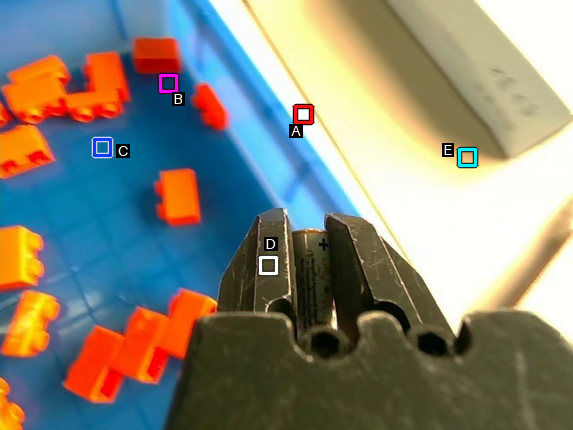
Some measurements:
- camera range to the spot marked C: 9 inches
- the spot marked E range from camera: 11 inches
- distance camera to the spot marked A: 11 inches
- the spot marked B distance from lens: 10 inches
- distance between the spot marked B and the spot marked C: 3 inches
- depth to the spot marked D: 3 inches
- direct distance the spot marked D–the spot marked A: 9 inches
